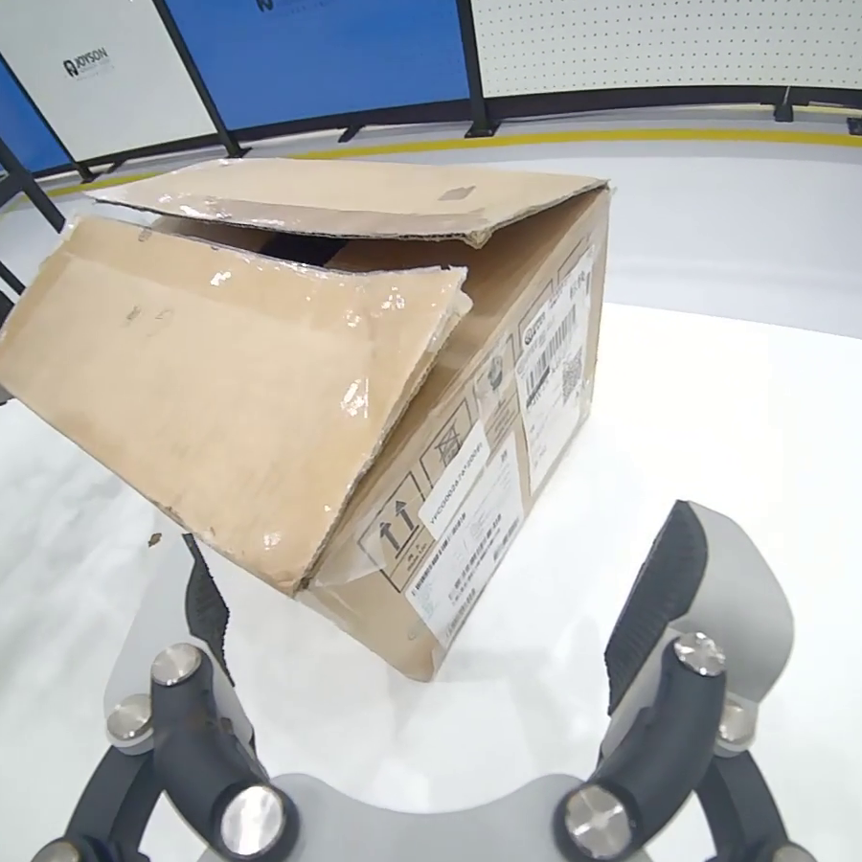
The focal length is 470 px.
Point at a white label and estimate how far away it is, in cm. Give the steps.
Pixel: (467, 551)
Endpoints: (424, 622), (518, 471)
Apparent span = √((518 - 424)² + (622 - 471)²) = 178 px
Actual span ≈ 9.7 cm
Depth = focal length · actual span / apparent span = 470 · 9.7 / 178 = 25.6 cm
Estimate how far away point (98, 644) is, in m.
0.34
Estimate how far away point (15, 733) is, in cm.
30.8
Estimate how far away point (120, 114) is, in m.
2.50
